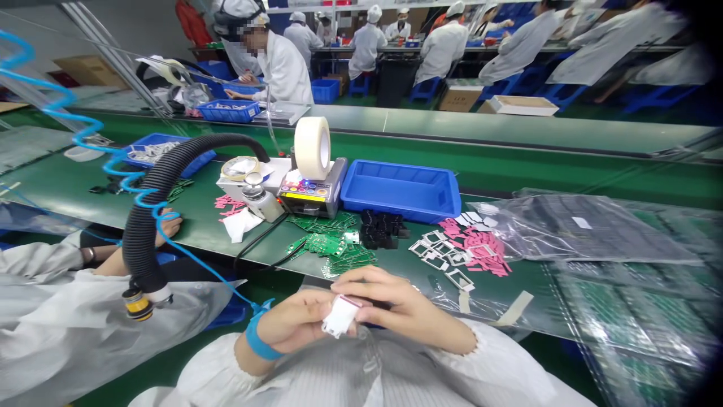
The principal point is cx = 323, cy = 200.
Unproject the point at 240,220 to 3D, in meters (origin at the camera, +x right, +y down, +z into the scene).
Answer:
(-0.199, 0.063, 0.425)

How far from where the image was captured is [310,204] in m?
0.355

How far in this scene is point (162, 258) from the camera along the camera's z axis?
0.670m

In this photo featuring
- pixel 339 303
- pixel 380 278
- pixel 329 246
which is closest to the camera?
pixel 339 303

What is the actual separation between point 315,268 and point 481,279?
31.5cm

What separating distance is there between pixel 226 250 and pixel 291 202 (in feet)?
0.682

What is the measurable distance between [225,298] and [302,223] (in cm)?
62.0

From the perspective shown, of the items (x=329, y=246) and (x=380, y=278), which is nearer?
(x=380, y=278)

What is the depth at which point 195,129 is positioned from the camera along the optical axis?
1.054 meters

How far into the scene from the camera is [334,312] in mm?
186

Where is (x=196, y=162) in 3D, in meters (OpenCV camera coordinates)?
(-0.420, -0.171, 0.585)

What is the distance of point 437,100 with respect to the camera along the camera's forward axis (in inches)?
129.68

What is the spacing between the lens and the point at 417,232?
0.403 m

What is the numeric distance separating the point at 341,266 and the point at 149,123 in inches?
55.89

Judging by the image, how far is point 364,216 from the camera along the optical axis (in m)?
0.416

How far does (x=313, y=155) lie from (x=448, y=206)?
33.4cm

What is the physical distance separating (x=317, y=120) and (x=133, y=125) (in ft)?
4.657

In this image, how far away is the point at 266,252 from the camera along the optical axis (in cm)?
55.2

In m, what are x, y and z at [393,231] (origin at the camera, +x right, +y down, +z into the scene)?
(0.156, 0.091, 0.389)

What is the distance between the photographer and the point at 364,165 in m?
0.483

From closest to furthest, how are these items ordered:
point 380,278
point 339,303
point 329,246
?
point 339,303
point 380,278
point 329,246
